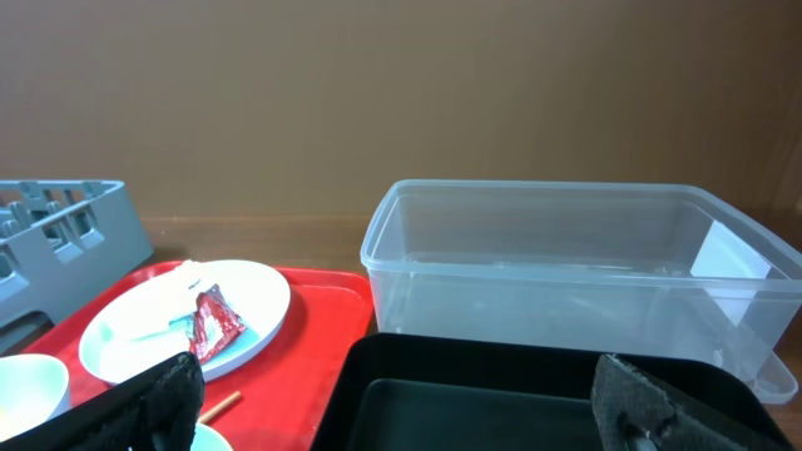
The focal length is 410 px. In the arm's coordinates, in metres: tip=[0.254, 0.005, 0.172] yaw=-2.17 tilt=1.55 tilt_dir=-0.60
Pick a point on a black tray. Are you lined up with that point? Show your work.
Black tray: pixel (435, 393)
Where the gripper would land if lowered vertically: below the picture
Gap right in the picture ~ 0.023 m
Gap up in the picture ~ 0.158 m
Picture right, in the arm's axes = (cos(yaw), sin(yaw)) = (cos(-2.17), sin(-2.17)) = (-0.564, -0.826)
Picture up, in the arm's axes = (-sin(yaw), cos(yaw)) = (0.826, -0.564)
Move = gap right * picture right + gap up * picture up = 0.023 * (-0.564, -0.826) + 0.158 * (0.826, -0.564) = (0.118, -0.108) m
Target = tip + move = (0.254, 0.005) + (0.118, -0.108) = (0.372, -0.103) m
Distance to move = sqrt(0.118**2 + (-0.108)**2) = 0.160 m
Lined up (within 0.02 m)? 0.160 >= 0.02, so no
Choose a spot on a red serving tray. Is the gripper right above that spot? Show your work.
Red serving tray: pixel (285, 381)
Where the gripper would land if lowered vertically: below the picture
Gap right in the picture ~ -0.099 m
Gap up in the picture ~ 0.173 m
Picture right, in the arm's axes = (cos(yaw), sin(yaw)) = (cos(-2.17), sin(-2.17)) = (-0.564, -0.826)
Picture up, in the arm's axes = (-sin(yaw), cos(yaw)) = (0.826, -0.564)
Move = gap right * picture right + gap up * picture up = -0.099 * (-0.564, -0.826) + 0.173 * (0.826, -0.564) = (0.199, -0.016) m
Target = tip + move = (0.254, 0.005) + (0.199, -0.016) = (0.453, -0.011) m
Distance to move = sqrt(0.199**2 + (-0.016)**2) = 0.200 m
Lined up (within 0.02 m)? 0.200 >= 0.02, so no
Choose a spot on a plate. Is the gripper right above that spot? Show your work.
Plate: pixel (255, 287)
Where the gripper would land if lowered vertically: below the picture
Gap right in the picture ~ -0.162 m
Gap up in the picture ~ 0.296 m
Picture right, in the arm's axes = (cos(yaw), sin(yaw)) = (cos(-2.17), sin(-2.17)) = (-0.564, -0.826)
Picture up, in the arm's axes = (-sin(yaw), cos(yaw)) = (0.826, -0.564)
Move = gap right * picture right + gap up * picture up = -0.162 * (-0.564, -0.826) + 0.296 * (0.826, -0.564) = (0.336, -0.033) m
Target = tip + move = (0.254, 0.005) + (0.336, -0.033) = (0.590, -0.028) m
Distance to move = sqrt(0.336**2 + (-0.033)**2) = 0.338 m
Lined up (within 0.02 m)? 0.338 >= 0.02, so no
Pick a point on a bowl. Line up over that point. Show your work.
Bowl: pixel (34, 376)
Where the gripper would land if lowered vertically: below the picture
Gap right in the picture ~ -0.275 m
Gap up in the picture ~ 0.149 m
Picture right, in the arm's axes = (cos(yaw), sin(yaw)) = (cos(-2.17), sin(-2.17)) = (-0.564, -0.826)
Picture up, in the arm's axes = (-sin(yaw), cos(yaw)) = (0.826, -0.564)
Move = gap right * picture right + gap up * picture up = -0.275 * (-0.564, -0.826) + 0.149 * (0.826, -0.564) = (0.278, 0.143) m
Target = tip + move = (0.254, 0.005) + (0.278, 0.143) = (0.532, 0.148) m
Distance to move = sqrt(0.278**2 + 0.143**2) = 0.313 m
Lined up before moving (within 0.02 m)? 0.313 >= 0.02, so no
